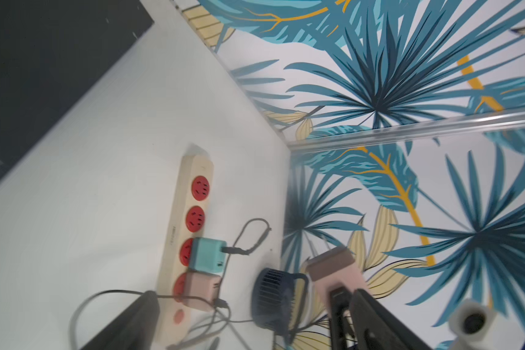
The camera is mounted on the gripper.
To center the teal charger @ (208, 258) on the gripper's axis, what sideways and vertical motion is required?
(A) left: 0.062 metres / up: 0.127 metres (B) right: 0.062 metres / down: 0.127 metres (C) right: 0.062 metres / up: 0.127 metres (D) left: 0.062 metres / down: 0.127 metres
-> (D)
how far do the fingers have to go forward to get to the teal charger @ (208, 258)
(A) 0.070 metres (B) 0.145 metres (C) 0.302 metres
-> (B)
